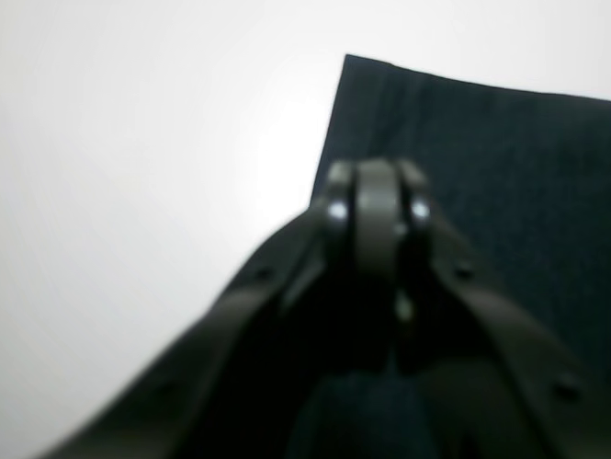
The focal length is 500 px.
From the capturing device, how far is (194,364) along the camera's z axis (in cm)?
6.7

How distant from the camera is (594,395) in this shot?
0.057 meters

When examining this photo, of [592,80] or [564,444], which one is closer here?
[564,444]

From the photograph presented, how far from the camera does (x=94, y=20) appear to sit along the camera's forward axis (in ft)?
0.817

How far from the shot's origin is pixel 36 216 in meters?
0.207

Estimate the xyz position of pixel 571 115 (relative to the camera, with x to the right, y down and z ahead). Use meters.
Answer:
(0.109, -0.047, 0.193)

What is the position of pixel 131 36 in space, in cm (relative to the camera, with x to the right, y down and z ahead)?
(-7.9, -8.9, 24.3)

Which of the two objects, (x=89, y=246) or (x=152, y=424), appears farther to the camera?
(x=89, y=246)

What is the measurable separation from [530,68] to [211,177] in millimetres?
149

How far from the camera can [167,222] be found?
201 millimetres

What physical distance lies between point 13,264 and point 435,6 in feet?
0.697

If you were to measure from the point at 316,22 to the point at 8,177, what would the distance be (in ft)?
0.483

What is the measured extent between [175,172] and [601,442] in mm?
186

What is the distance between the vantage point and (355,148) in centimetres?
20.1

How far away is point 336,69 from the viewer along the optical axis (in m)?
0.225

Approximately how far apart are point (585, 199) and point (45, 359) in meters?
0.204

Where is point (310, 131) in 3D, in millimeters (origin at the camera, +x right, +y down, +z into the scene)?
(3, -41, 212)

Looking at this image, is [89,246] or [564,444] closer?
[564,444]

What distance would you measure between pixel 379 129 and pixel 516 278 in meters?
0.079

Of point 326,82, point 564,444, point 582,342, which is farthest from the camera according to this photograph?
point 326,82

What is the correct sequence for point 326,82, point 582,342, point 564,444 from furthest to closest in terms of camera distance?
point 326,82, point 582,342, point 564,444

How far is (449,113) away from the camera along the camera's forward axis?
200 mm

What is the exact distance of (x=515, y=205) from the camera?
0.181 m
